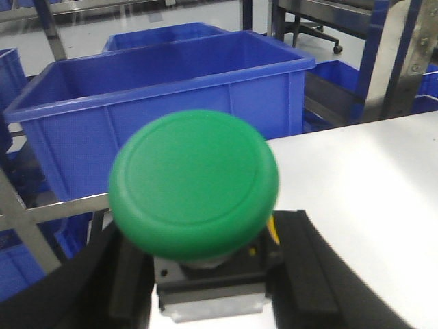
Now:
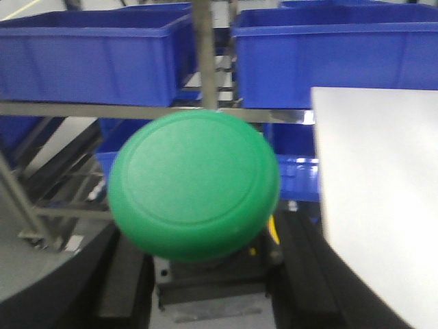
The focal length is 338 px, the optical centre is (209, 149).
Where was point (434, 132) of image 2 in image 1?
hidden
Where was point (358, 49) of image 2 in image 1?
[181, 111]
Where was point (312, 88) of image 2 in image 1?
hidden
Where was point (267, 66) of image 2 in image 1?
[76, 147]
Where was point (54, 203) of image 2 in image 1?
out of view
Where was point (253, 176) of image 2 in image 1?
moved
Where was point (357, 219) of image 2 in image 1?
out of view
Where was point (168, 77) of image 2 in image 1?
out of view
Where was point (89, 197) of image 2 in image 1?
out of view
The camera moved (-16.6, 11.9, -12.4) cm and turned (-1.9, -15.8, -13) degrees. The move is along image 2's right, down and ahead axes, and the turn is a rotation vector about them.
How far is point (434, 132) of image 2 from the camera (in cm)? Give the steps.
In image 1: hidden, so can't triangulate
Depth ≈ 54.6 cm
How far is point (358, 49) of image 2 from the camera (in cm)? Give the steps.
In image 1: (181, 111)
Lens distortion: small
Corrected for the turn = (181, 111) rotated by (1.9, 15.8, 13) degrees = (285, 104)
Parallax in x = 285 - 358 = -73 px
Pixels from centre = 285 - 209 = 76 px
Depth = (focal length * move right - pixels from centre * move ahead) / parallax = (338 * (-16.6) - 76 * (-12.4)) / (-73) = (-5610.8 - (-942.4)) / (-73) = -4668.4 / (-73) = 64.0 cm
